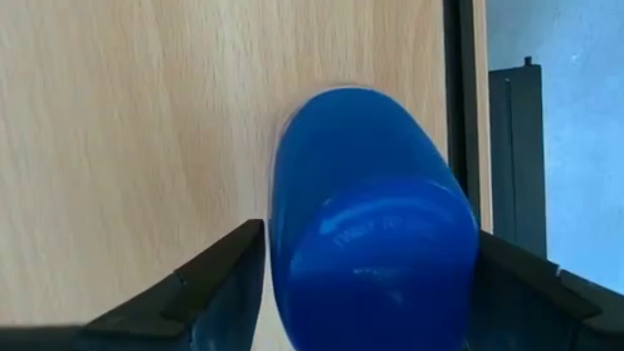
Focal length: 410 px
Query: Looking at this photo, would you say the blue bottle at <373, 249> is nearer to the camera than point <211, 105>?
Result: yes
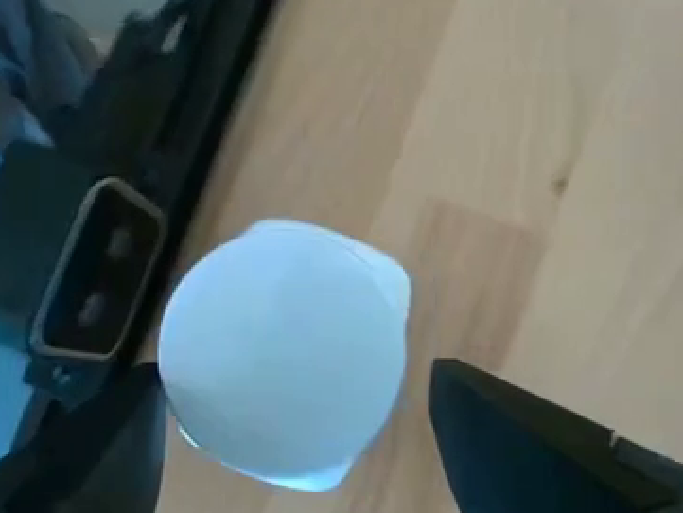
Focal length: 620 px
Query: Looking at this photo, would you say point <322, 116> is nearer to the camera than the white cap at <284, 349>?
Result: no
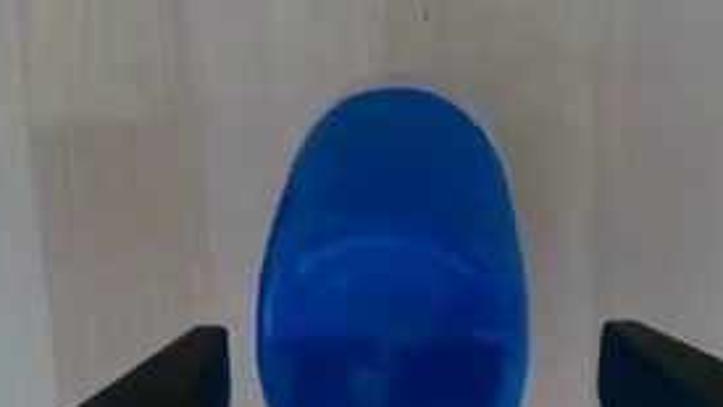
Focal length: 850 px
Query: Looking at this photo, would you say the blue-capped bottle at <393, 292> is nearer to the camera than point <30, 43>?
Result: yes
